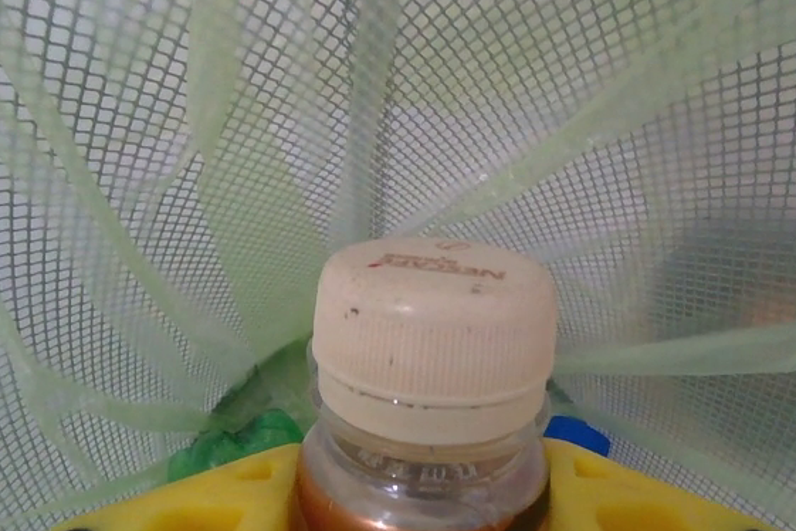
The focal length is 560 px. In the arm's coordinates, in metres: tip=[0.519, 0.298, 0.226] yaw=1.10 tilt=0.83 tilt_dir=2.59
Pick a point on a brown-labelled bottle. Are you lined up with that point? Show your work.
Brown-labelled bottle: pixel (429, 340)
Going straight down, the gripper lands at: (417, 474)
Offset right in the picture ≈ -0.002 m
Offset up in the picture ≈ 0.013 m
Picture right, in the arm's axes = (cos(yaw), sin(yaw)) = (cos(1.10), sin(1.10)) = (0.454, 0.891)
Picture up, in the arm's axes = (-sin(yaw), cos(yaw)) = (-0.891, 0.454)
Move = offset right × picture right + offset up × picture up = -0.002 × (0.454, 0.891) + 0.013 × (-0.891, 0.454) = (-0.012, 0.004) m
Goal = tip + move = (0.519, 0.298) + (-0.012, 0.004) = (0.507, 0.302) m
Length of the move = √((-0.012)² + 0.004²) = 0.013 m
Lined up (within 0.02 m)? 0.013 < 0.02, so yes
